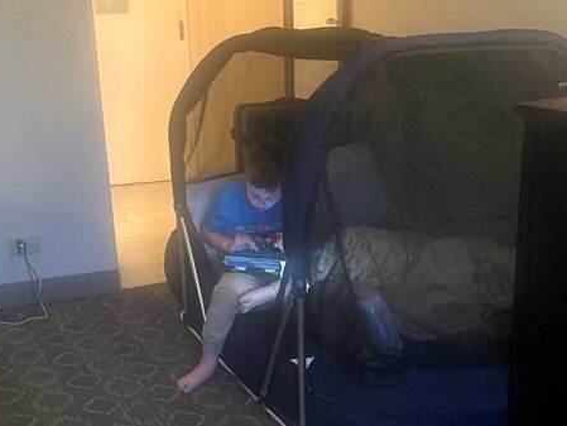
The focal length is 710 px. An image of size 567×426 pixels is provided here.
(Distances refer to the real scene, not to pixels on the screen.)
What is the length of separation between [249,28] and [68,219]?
65.0 inches

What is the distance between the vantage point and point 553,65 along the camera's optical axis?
1.72 metres

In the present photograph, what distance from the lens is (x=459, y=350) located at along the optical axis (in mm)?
1855

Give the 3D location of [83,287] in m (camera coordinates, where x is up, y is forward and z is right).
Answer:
(-0.32, 3.02, -0.86)

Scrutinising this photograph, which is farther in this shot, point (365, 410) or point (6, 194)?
point (6, 194)

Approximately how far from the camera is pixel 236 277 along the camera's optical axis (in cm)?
223

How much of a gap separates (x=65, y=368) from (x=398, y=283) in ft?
4.15

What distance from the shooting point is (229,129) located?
248cm

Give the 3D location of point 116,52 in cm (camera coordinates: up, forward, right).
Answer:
(103, 454, -107)

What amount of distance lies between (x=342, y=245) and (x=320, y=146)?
0.26 metres

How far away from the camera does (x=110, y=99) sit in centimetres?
460

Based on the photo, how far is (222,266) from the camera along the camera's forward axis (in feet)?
7.72

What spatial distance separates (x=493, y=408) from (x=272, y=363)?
0.60 m

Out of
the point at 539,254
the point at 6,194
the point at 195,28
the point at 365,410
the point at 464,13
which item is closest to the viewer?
the point at 539,254

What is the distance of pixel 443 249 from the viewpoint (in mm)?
1806

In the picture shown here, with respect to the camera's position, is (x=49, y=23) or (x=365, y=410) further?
(x=49, y=23)

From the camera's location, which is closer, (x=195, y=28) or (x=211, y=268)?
(x=211, y=268)

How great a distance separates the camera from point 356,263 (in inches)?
68.6

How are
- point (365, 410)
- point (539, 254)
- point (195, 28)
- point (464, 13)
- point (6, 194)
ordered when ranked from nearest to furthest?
point (539, 254)
point (365, 410)
point (464, 13)
point (6, 194)
point (195, 28)

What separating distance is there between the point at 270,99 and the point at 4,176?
1.13 metres

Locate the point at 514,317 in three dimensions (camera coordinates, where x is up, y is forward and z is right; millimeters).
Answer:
(-222, 1518, 489)

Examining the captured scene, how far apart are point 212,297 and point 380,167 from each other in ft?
2.45

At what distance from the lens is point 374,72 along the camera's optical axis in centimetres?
160
